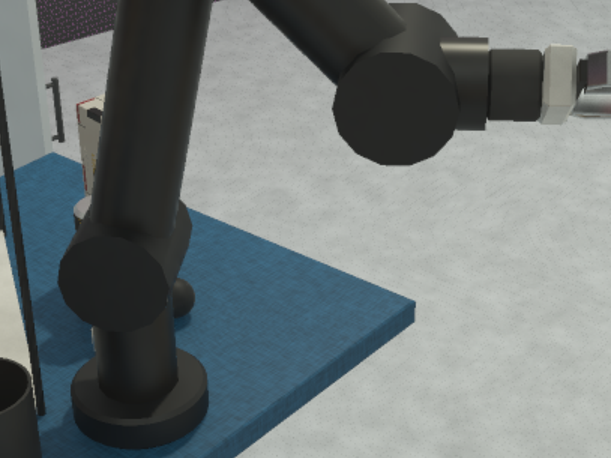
Q: What's the camera depth reading for point (182, 162)? Report lengths in millimetres.
A: The camera is 1173 millimetres from point (182, 162).
Q: Can you see whether point (138, 322) or point (5, 81) is farther from the camera?
A: The farther one is point (5, 81).
Q: closer one? point (533, 86) / point (129, 365)
A: Point (533, 86) is in front.
